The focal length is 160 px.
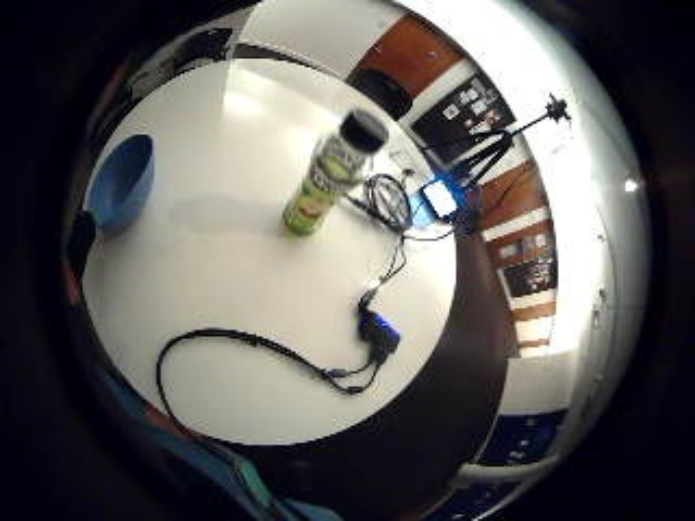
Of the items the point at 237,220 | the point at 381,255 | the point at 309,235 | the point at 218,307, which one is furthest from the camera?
the point at 381,255

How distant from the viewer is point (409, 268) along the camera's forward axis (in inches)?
15.91

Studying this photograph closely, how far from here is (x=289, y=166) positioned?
306mm

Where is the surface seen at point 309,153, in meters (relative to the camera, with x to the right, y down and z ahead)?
(-0.102, -0.232, 0.345)

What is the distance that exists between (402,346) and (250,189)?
1.413ft

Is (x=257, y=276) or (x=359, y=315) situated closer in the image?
(x=257, y=276)

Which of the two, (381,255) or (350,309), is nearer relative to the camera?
(350,309)

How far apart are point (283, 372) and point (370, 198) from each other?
393 mm

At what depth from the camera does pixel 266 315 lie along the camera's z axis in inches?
8.11

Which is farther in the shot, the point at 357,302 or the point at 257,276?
the point at 357,302

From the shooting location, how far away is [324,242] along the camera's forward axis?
29.8cm

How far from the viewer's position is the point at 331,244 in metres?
0.304

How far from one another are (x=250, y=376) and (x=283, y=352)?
0.063 meters

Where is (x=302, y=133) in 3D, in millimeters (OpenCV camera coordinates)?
(-128, -302, 353)

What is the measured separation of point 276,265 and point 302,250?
5.1cm

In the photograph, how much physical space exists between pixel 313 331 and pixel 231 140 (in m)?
0.406

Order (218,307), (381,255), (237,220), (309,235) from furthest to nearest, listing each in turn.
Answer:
(381,255)
(309,235)
(237,220)
(218,307)

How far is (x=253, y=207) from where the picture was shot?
242mm

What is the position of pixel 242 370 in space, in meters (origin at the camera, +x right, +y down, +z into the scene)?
(-0.152, 0.164, 0.163)

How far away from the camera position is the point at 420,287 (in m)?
0.404

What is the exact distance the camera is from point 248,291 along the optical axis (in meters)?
0.203

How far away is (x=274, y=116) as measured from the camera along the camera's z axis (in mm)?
322

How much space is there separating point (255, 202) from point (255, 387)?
28.7cm
